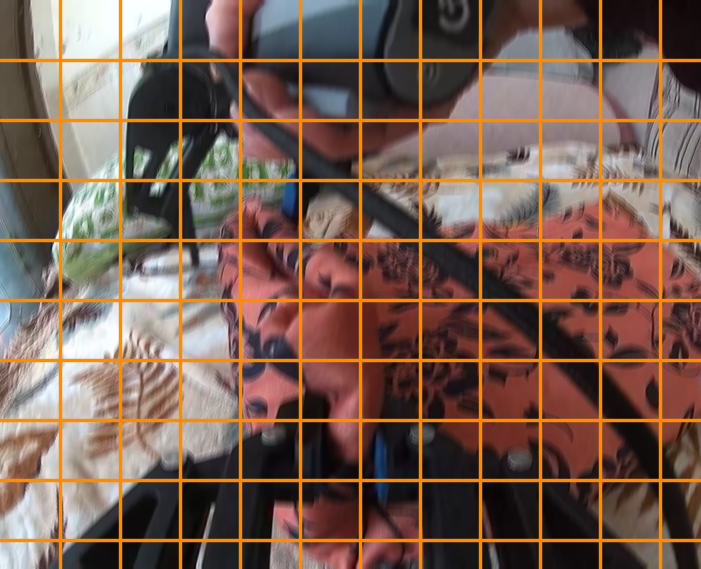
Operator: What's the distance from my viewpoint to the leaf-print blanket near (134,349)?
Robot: 10.2 inches from the camera.
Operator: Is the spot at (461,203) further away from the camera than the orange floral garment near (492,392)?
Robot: yep
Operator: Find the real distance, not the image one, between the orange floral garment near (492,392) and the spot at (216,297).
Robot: approx 11.0 inches
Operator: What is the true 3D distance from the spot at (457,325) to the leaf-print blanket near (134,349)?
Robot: approx 11.3 inches
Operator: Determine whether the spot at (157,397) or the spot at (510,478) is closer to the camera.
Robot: I'd say the spot at (510,478).
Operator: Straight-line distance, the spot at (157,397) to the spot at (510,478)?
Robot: Approximately 9.6 inches.
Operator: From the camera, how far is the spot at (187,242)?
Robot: Its depth is about 7.5 inches.
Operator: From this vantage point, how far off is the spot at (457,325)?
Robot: The depth is 7.5 inches.
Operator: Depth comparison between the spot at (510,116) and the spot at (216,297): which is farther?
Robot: the spot at (510,116)
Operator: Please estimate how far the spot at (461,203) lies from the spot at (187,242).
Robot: About 13.6 inches, straight-line.
